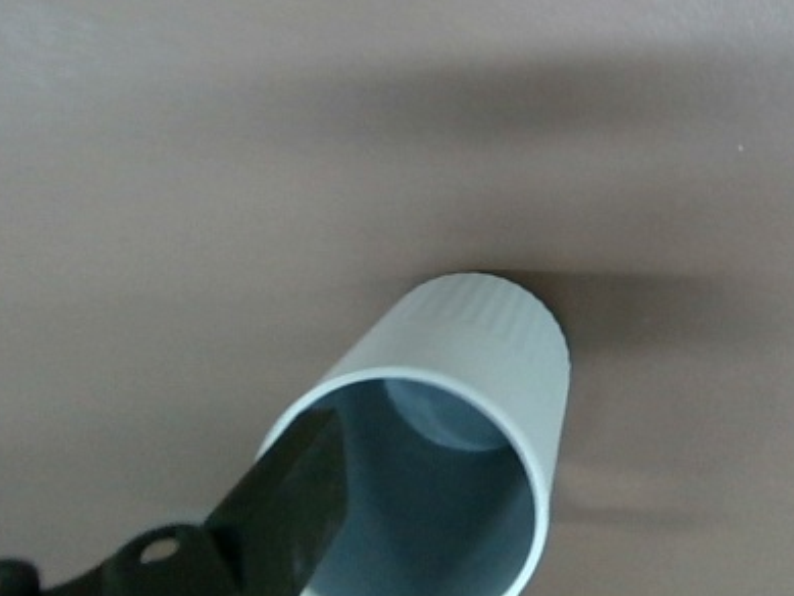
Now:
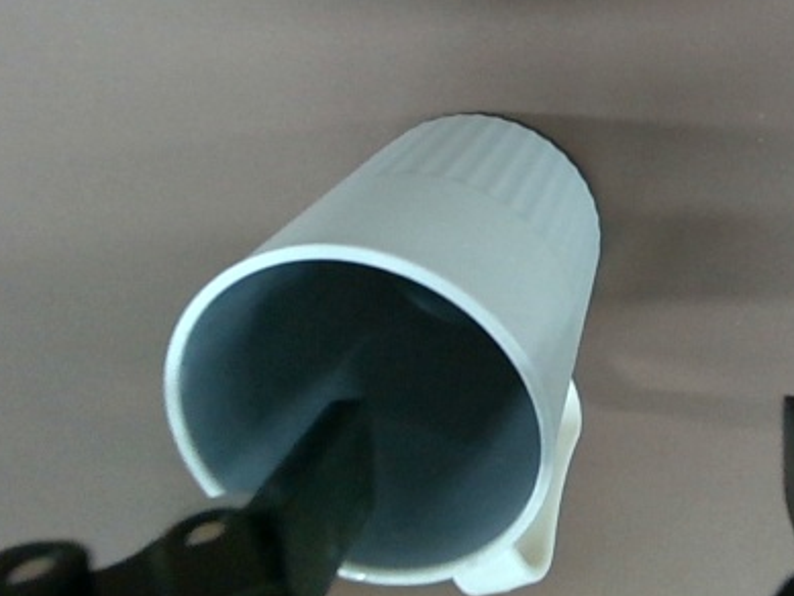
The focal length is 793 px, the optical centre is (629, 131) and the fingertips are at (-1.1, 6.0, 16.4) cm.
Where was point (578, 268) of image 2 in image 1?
[556, 388]
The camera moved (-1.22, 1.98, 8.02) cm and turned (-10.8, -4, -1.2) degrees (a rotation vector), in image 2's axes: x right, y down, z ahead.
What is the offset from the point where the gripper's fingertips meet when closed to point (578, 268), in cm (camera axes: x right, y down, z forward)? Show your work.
Match in image 1: (556, 388)
Lens distortion: too large to triangulate
Estimated depth ≈ 20.0 cm
Right of the camera = (x - centre x) * depth / focal length = (578 - 629) * 20.0 / 793 = -1.3 cm
Down from the camera = (y - centre y) * depth / focal length = (268 - 131) * 20.0 / 793 = 3.5 cm
From the fingertips = (right, down, depth) - fingertips = (-1.3, 3.5, 20.0) - (-1.1, 6.0, 16.4) = (-0.2, -2.5, 3.6) cm
Is that point where the fingertips would close? no
